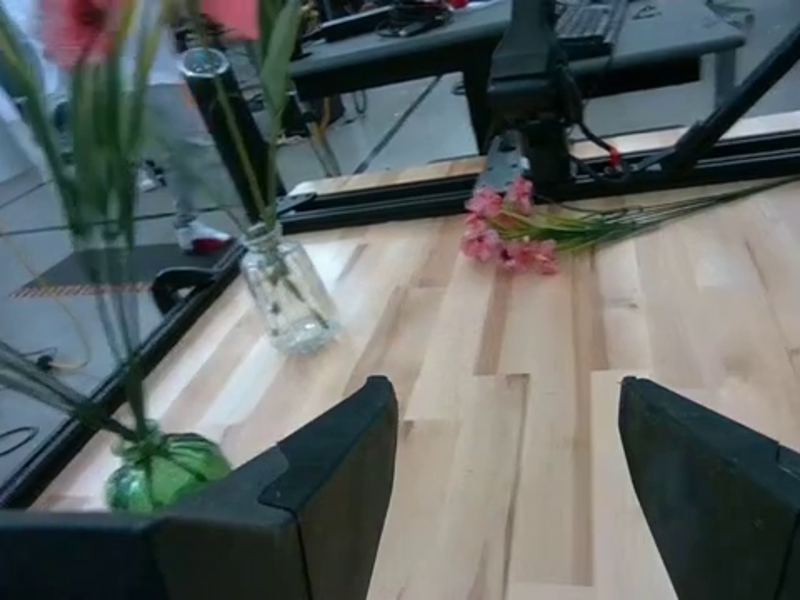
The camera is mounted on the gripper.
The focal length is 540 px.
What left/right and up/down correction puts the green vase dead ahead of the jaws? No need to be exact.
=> 18 centimetres to the left and 14 centimetres down, roughly.
